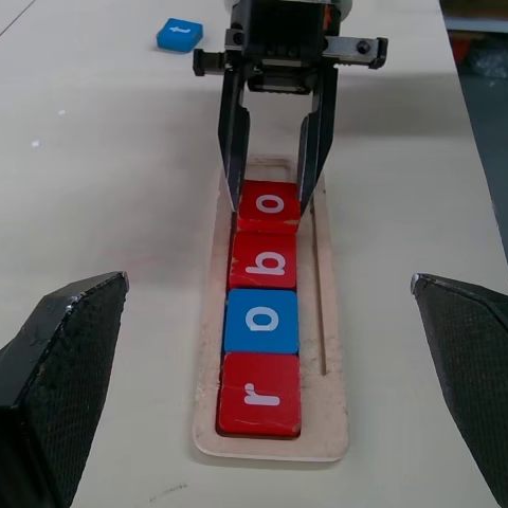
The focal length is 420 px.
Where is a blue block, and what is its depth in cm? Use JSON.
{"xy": [180, 33], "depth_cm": 33.4}
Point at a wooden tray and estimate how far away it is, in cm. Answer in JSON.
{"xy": [334, 402], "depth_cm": 16.2}
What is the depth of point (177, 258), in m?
0.214
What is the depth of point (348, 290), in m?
0.197
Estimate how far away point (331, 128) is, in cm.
20.3
